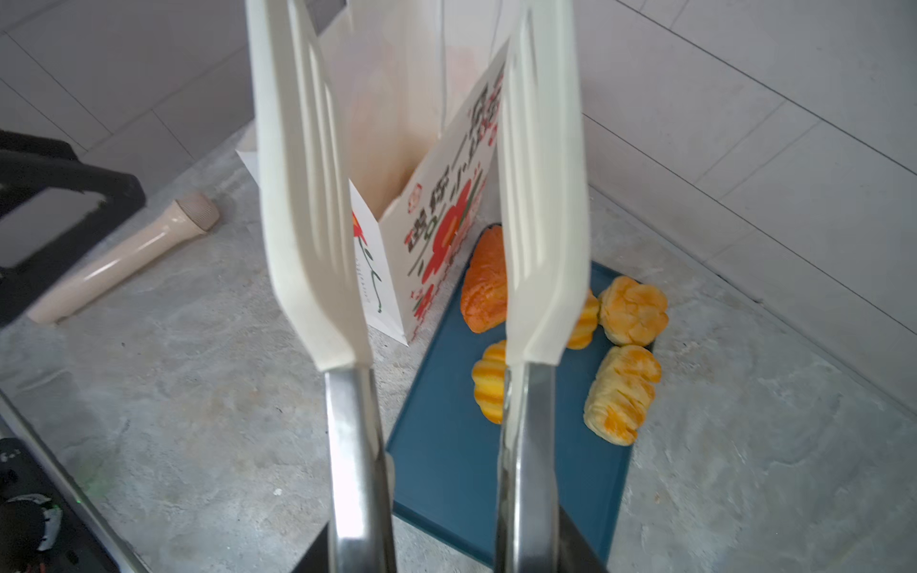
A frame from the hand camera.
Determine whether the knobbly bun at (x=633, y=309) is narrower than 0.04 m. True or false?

false

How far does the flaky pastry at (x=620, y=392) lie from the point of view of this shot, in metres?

0.374 m

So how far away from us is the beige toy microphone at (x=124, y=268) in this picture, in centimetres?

41.3 cm

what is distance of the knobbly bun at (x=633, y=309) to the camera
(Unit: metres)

0.405 m

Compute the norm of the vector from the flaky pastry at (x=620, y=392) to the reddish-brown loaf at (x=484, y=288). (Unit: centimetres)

19.5 cm

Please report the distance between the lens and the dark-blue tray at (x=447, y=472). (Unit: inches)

14.8 in

